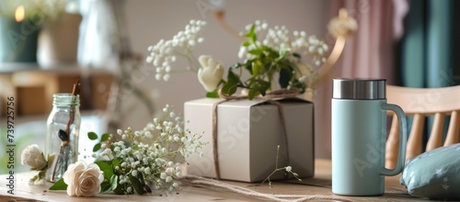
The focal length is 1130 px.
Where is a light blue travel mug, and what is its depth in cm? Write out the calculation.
Pixel: (362, 136)
Opposite edges: (362, 79), (362, 195)
Size in the image = 195 - 79 = 116 px
Physical size ~ 17.5 cm
Depth = focal length * physical size / size in the image = 1130 * 17.5 / 116 = 170.5 cm
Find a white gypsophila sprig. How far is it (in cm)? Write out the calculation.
Pixel: (154, 152)
Opposite edges: (118, 173), (189, 131)
Size in the image = sqrt((189 - 118)**2 + (173 - 131)**2) = 82 px
Physical size ~ 13.2 cm
Depth = focal length * physical size / size in the image = 1130 * 13.2 / 82 = 181.9 cm
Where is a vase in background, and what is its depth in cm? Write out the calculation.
Pixel: (59, 41)
Opposite edges: (46, 67), (73, 14)
Size in the image = sqrt((73 - 46)**2 + (67 - 14)**2) = 59 px
Physical size ~ 17.5 cm
Depth = focal length * physical size / size in the image = 1130 * 17.5 / 59 = 335.2 cm
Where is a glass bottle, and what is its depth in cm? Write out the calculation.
Pixel: (62, 135)
Opposite edges: (55, 181), (68, 93)
Size in the image = sqrt((68 - 55)**2 + (181 - 93)**2) = 89 px
Physical size ~ 14.8 cm
Depth = focal length * physical size / size in the image = 1130 * 14.8 / 89 = 187.9 cm
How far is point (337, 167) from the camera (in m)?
1.729
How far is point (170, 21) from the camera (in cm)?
337.3
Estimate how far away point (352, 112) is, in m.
1.714
